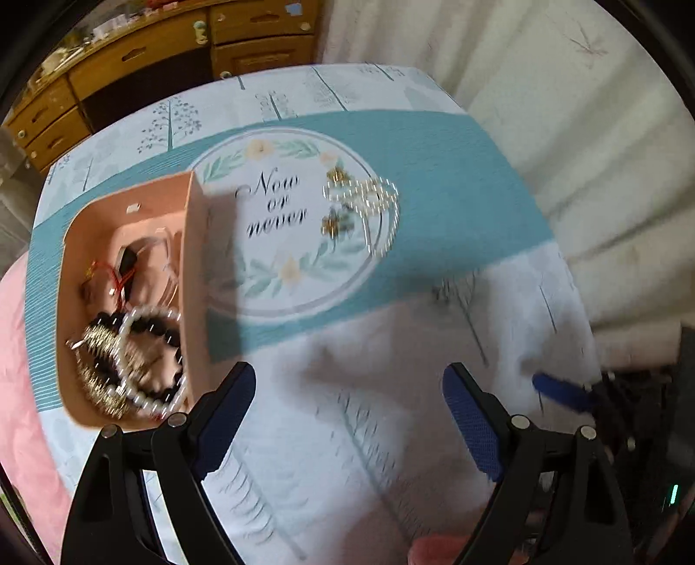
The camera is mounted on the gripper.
Operator: Which one's nearer, the point at <191, 214> or the point at <194, 427>? Answer in JSON.
Robot: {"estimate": "point at <194, 427>"}
Operator: Looking at this photo, is the point at <260, 410> or the point at <266, 112> farther from where the picture was taken? Answer in JSON.
Robot: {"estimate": "point at <266, 112>"}
Operator: Measured from the camera, is the point at <405, 211> farther than the point at <276, 342>? Answer in JSON.
Robot: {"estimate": true}
Operator: Distance of the peach box at <196, 278> from the lens? Give it in inches. Answer in JSON.
Robot: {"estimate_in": 6.5}
Operator: Distance of the point at <430, 496> from the lens? Give it in inches. Answer in JSON.
Robot: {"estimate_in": 6.7}
Operator: What's the spatial distance between the peach box at <196, 278> and the point at <276, 342>? Give it in inches. Answer in JSON.
Robot: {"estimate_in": 2.9}
Operator: Give an estimate of the distance between the point at <405, 211> and the point at <191, 214>. Give it in inches. Answer in JSON.
Robot: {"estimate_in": 7.3}
